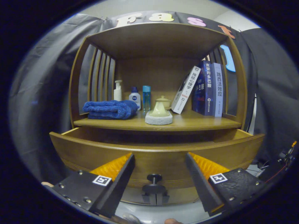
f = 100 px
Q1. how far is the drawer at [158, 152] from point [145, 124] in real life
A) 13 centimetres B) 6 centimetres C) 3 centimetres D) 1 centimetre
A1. A

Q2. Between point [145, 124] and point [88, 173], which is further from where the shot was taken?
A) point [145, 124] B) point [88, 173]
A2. A

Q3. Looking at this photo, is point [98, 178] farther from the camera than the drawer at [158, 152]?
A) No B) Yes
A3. A

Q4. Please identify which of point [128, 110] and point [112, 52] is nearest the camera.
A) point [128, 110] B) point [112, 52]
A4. A

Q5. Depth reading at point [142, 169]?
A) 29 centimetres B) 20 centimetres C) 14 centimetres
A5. C

